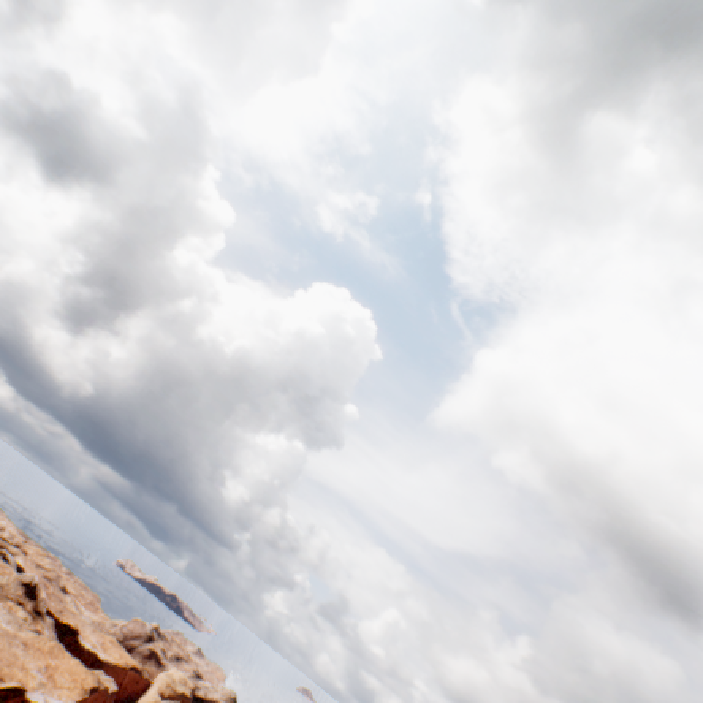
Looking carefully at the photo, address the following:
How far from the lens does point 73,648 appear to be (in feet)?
225

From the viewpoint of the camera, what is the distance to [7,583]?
191ft

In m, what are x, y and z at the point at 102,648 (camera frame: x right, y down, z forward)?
(-34.03, 39.57, 73.32)

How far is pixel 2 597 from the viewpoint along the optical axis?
5648 cm

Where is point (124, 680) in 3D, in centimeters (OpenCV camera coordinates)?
(-3062, 4330, 7284)

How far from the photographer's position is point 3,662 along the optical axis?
42.3 meters

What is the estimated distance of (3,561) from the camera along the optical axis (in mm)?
63984

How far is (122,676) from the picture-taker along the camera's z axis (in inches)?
2858

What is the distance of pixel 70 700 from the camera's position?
1715 inches

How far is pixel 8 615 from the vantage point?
50.3 m

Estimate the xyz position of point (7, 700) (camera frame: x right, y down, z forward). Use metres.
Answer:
(-24.72, 24.55, 38.94)

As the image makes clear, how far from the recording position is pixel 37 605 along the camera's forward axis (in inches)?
2342

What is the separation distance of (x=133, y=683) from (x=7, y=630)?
114 feet
